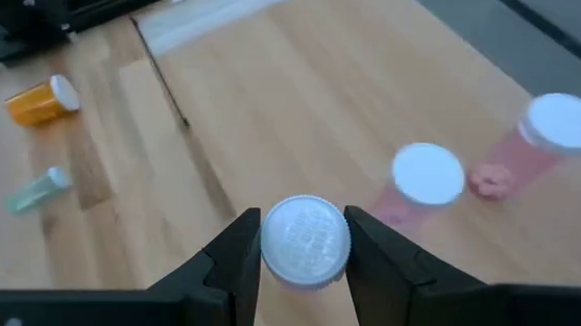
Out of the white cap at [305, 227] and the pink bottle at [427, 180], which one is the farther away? pink bottle
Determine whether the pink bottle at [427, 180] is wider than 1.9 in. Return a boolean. False
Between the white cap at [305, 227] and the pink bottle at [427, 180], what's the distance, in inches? 2.2
